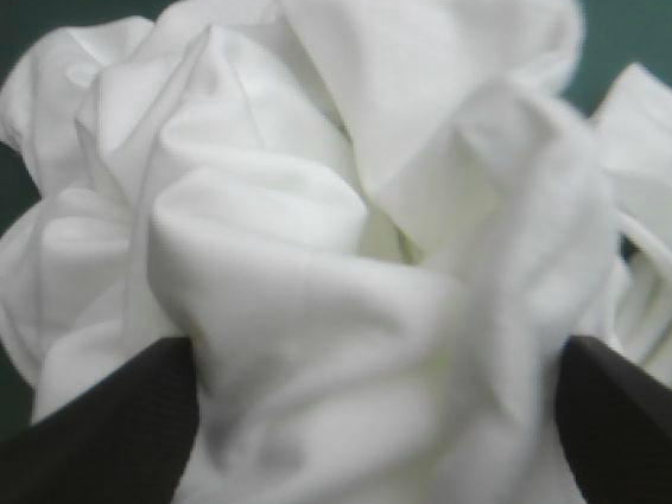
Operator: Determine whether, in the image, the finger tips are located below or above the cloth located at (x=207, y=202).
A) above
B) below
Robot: B
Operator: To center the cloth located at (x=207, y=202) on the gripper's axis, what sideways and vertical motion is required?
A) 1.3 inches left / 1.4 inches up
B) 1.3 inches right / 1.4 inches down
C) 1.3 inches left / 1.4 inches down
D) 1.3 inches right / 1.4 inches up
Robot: A
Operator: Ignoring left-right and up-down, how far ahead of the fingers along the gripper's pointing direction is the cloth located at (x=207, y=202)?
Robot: 0.3 inches
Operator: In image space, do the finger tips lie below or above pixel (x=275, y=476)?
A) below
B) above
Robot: B
